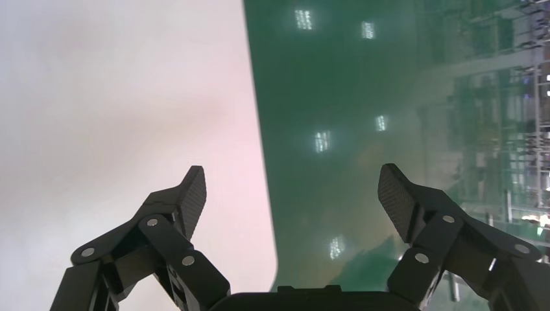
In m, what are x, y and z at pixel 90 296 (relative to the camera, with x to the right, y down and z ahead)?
(-0.049, 0.036, 0.073)

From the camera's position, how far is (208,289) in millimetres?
73

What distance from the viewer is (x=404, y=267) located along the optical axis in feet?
0.255

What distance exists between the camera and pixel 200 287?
0.073m

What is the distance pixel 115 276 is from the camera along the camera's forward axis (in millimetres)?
92

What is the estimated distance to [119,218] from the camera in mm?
245

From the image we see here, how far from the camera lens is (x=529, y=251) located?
8.7cm

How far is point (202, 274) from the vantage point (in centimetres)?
7.8

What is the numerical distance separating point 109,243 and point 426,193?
121 mm

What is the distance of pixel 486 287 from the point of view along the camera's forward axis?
94 mm

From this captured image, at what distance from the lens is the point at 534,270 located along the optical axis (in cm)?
8.0

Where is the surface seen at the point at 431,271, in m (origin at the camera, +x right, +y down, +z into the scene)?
(0.042, 0.031, 0.076)

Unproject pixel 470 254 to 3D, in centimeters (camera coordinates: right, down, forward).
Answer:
(6.7, 3.3, 9.7)
